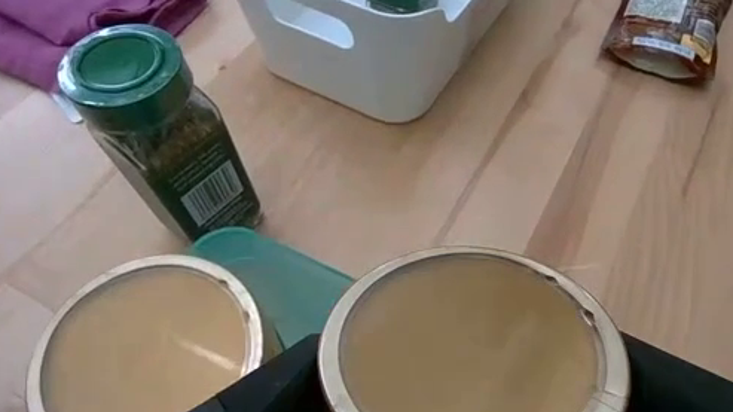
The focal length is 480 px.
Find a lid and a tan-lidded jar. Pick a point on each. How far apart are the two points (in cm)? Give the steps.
Lid: pixel (127, 81), depth ≈ 17.5 cm
Tan-lidded jar: pixel (476, 369), depth ≈ 9.3 cm
Difference in the image plane ≈ 14.7 cm
Depth difference = 17.5 - 9.3 = 8.2 cm
Distance = √(difference in the image plane² + depth difference²) = √(14.7² + 8.2²) = 16.8 cm
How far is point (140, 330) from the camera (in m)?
0.125
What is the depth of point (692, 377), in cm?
7.7
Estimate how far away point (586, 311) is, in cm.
9.9
